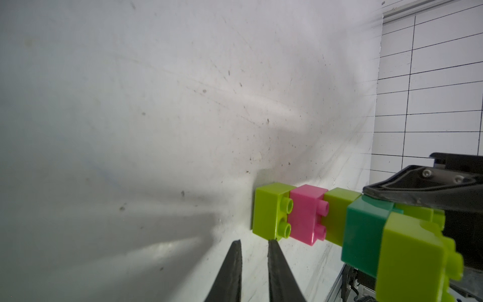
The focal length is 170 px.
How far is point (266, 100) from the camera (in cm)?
12.5
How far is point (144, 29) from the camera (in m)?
0.063
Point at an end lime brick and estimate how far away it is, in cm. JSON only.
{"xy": [269, 211], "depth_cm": 11.2}
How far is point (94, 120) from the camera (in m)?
0.056
